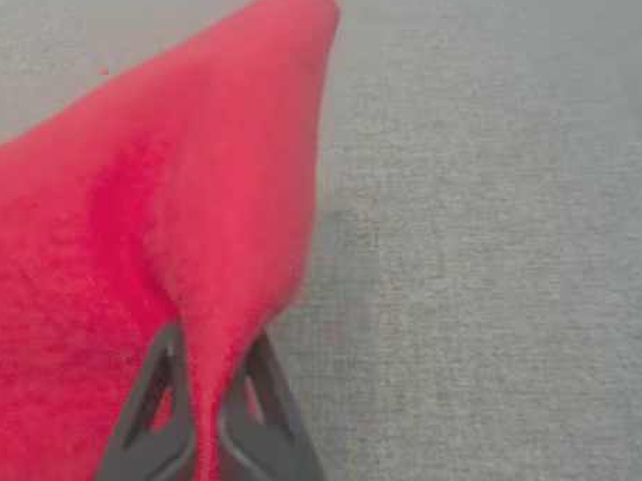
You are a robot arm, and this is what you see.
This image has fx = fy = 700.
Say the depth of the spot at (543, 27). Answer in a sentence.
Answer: That's 26.1 centimeters.
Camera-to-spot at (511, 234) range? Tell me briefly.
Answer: Looks like 19.9 centimeters.
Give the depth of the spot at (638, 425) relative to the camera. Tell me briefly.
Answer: About 16.3 centimeters from the camera.
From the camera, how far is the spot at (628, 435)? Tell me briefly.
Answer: Close to 16.2 centimeters.
